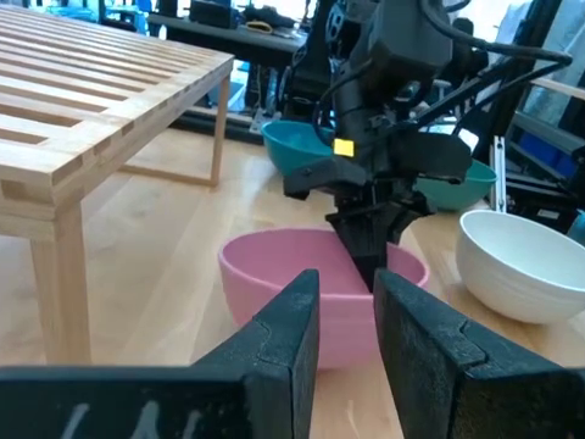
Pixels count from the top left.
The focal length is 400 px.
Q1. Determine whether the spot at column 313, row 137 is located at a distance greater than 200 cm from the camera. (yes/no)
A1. No

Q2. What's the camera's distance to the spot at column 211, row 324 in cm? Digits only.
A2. 31.5

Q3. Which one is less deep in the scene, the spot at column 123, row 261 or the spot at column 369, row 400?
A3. spot at column 369, row 400

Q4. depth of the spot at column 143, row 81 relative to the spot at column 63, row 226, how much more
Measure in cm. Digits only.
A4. 12.7

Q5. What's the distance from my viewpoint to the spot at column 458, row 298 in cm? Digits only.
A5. 41.0

